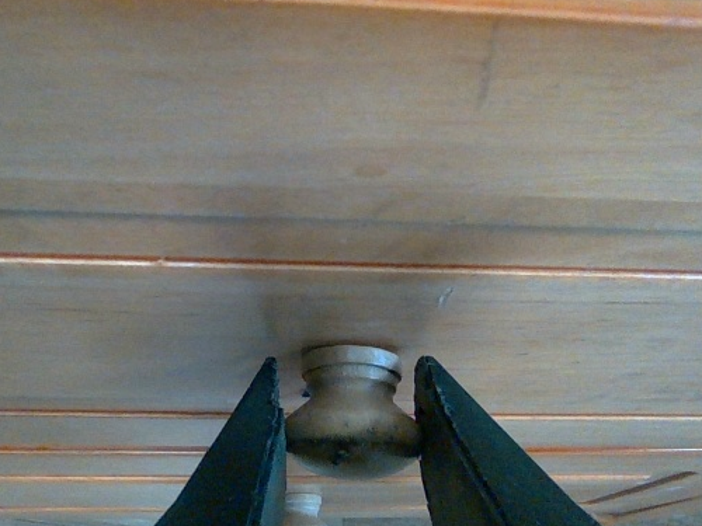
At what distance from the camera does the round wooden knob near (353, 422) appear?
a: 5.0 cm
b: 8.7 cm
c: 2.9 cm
b

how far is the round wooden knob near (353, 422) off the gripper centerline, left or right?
Right 0.2 cm

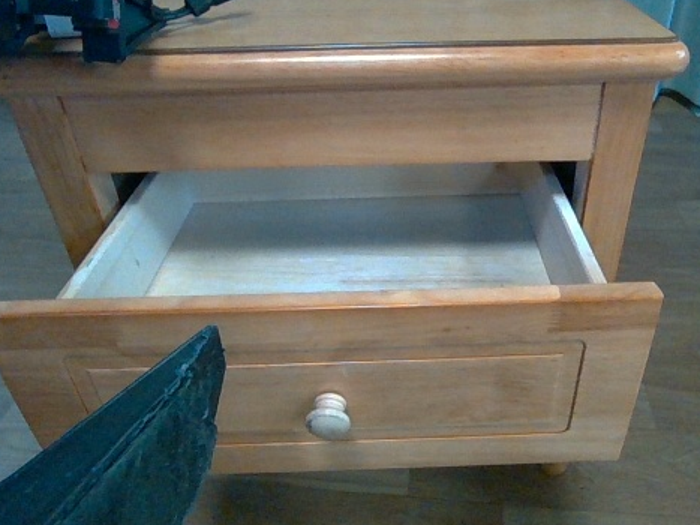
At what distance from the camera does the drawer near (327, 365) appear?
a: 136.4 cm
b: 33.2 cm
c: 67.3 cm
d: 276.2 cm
b

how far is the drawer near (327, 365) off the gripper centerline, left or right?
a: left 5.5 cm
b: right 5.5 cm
a

